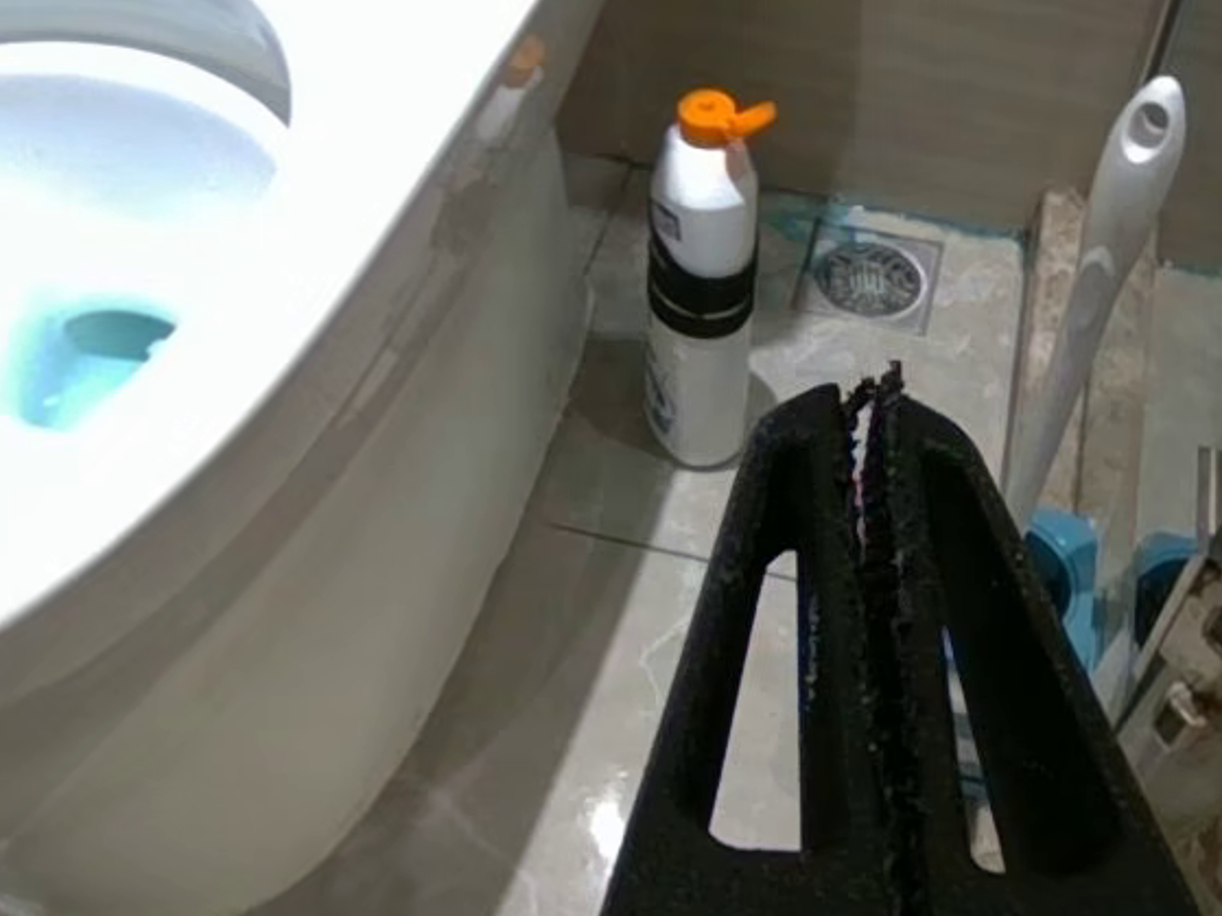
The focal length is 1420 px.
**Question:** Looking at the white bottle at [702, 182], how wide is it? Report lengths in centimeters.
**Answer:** 6.3 centimeters

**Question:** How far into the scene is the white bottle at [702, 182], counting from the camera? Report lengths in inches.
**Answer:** 30.4 inches

